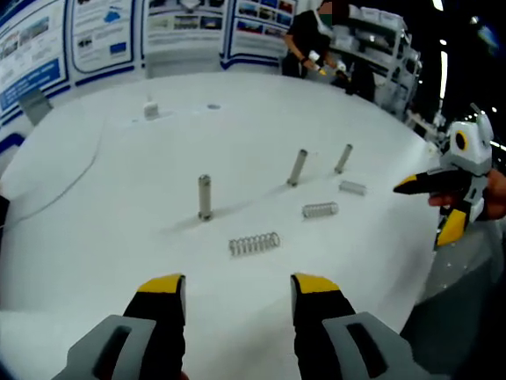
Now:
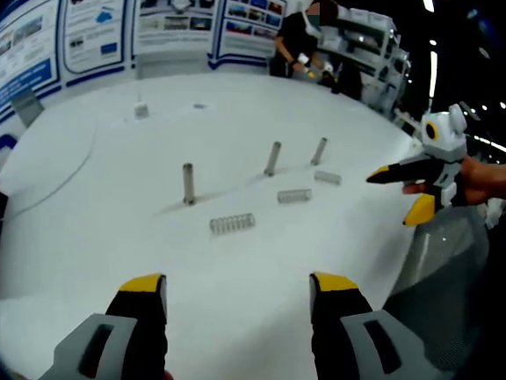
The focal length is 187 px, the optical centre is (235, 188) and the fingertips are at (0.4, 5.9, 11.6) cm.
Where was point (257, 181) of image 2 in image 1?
[280, 192]
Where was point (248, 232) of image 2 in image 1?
[272, 254]
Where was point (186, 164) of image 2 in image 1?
[202, 177]
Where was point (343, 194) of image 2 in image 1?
[368, 207]
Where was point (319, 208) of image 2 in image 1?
[345, 223]
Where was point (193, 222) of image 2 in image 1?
[211, 241]
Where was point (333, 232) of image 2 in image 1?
[360, 250]
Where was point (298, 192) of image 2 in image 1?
[324, 205]
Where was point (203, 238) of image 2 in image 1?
[223, 260]
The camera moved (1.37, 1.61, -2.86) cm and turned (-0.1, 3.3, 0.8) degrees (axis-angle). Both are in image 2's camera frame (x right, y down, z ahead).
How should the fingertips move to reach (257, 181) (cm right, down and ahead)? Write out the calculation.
Match in image 1: (280, 192)
Lens distortion: small
With the camera's turn undone = (280, 192) rotated by (0.1, -3.3, -0.8) degrees = (269, 191)
Disparity in x = 269 - 257 = 12 px
Pixels from centre = 269 - 235 = 34 px
Depth = (focal length * move right - pixels from centre * move ahead) / disparity = (187 * 1.37 - 34 * (-2.86)) / 12 = (256.19 - (-97.24)) / 12 = 353.43 / 12 = 29.5 cm
Right of the camera: about 3.6 cm
Down from the camera: about -1.2 cm
Offset = (right, down, depth) - fingertips = (3.6, -1.2, 29.5) - (0.4, 5.9, 11.6) = (3.2, -7.1, 17.9) cm
Would closing now pinch that exact spot? no
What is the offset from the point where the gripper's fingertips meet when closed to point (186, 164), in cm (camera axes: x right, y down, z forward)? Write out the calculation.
Match in image 1: (202, 177)
Lens distortion: small
With the camera's turn undone = (202, 177) rotated by (0.1, -3.3, -0.8) degrees = (191, 177)
Disparity in y = 177 - 164 = 13 px
Pixels from centre = 177 - 188 = -11 px
Depth = (focal length * move down - pixels from centre * move ahead) / disparity = (187 * 1.61 - (-11) * (-2.86)) / 13 = (301.07 - 31.46) / 13 = 269.61 / 13 = 20.7 cm
Right of the camera: about -5.6 cm
Down from the camera: about -2.8 cm
Offset = (right, down, depth) - fingertips = (-5.6, -2.8, 20.7) - (0.4, 5.9, 11.6) = (-6.0, -8.7, 9.1) cm
Would closing now pinch that exact spot? no
